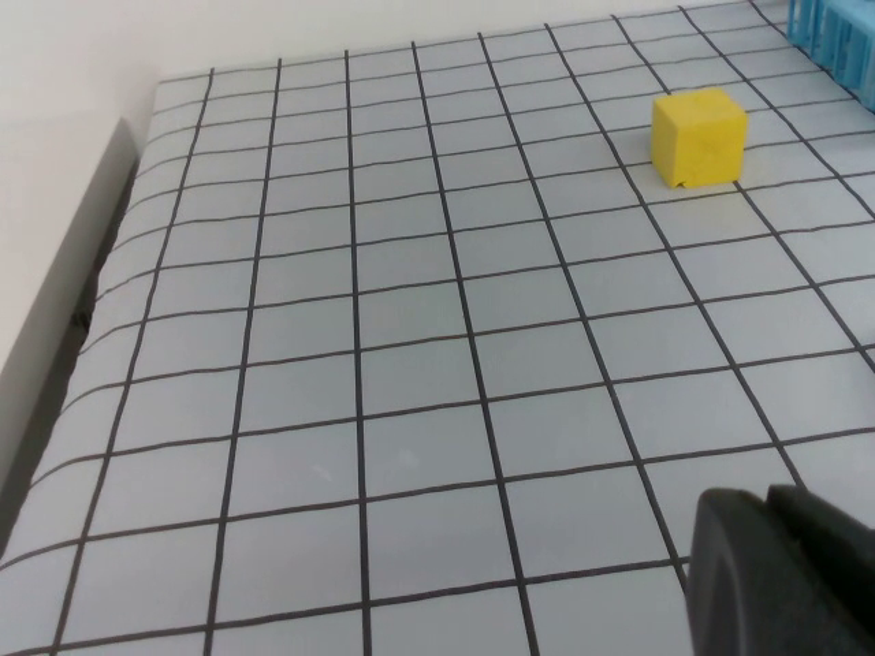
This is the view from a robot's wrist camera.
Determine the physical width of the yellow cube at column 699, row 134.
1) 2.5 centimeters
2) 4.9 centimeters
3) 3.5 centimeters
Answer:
2)
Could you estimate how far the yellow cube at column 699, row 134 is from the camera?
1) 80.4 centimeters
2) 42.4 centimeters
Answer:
2)
